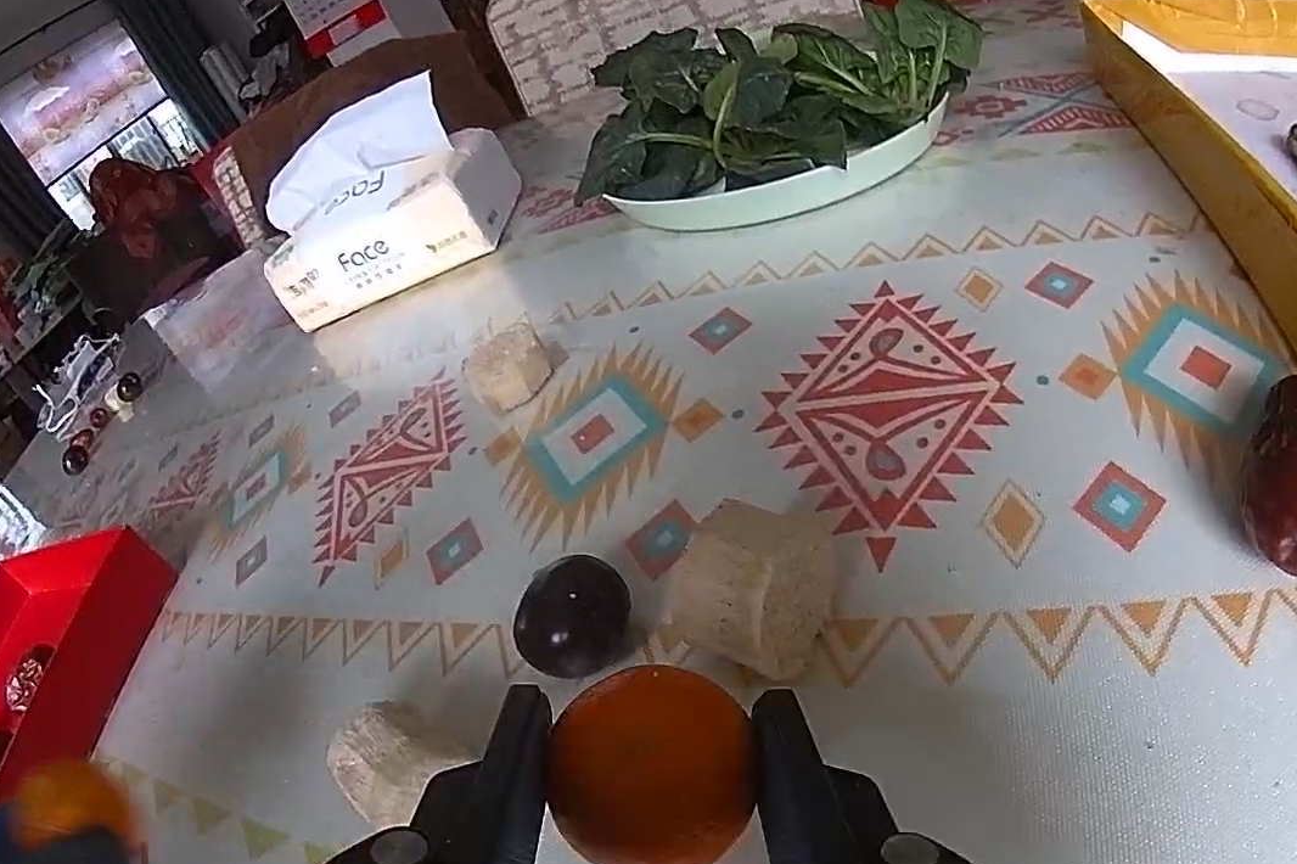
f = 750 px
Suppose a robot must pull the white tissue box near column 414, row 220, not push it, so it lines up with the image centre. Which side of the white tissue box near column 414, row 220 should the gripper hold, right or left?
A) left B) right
B) right
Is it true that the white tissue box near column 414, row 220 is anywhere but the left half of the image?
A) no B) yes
A) no
